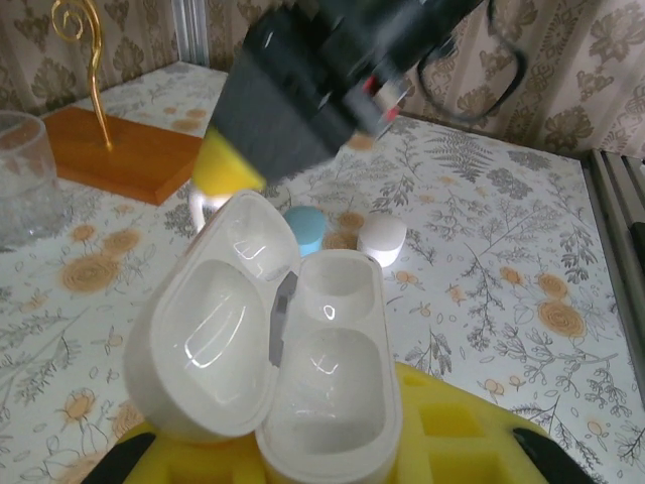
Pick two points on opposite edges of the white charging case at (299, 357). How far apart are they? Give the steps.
Physical span ≈ 4.1 cm
Opposite edges: (159, 287), (401, 408)
Span in pixels = √((401 - 159)² + (408 - 287)²) = 271 px
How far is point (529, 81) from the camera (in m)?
0.592
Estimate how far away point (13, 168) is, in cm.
29.8
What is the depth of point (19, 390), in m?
0.245
